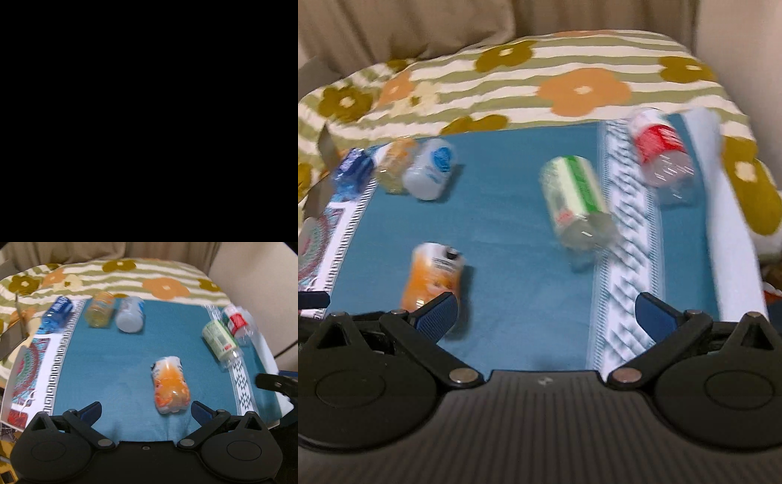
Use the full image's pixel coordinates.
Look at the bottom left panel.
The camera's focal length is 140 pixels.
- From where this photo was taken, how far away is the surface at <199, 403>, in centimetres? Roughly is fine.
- Its depth is about 13 centimetres.
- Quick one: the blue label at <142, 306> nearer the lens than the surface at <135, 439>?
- no
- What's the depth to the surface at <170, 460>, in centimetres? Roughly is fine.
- Roughly 5 centimetres.
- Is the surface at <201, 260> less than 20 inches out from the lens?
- no
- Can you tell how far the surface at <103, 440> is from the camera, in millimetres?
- Its depth is about 62 millimetres.
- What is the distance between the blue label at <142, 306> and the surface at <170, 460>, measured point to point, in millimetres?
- They're about 305 millimetres apart.
